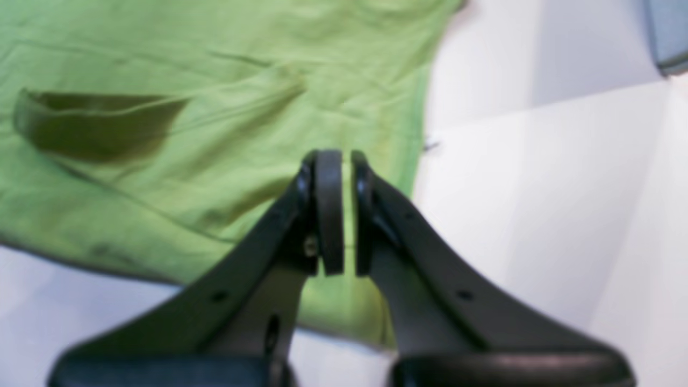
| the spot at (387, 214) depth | 8.4 cm |
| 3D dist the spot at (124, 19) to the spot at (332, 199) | 17.4 cm |
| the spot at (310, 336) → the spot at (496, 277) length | 12.4 cm |
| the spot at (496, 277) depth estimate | 19.2 cm |
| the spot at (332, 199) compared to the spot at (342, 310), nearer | The spot at (332, 199) |
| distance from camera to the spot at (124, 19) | 16.5 cm |
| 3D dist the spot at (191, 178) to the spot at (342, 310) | 10.9 cm |
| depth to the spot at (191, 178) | 15.8 cm |
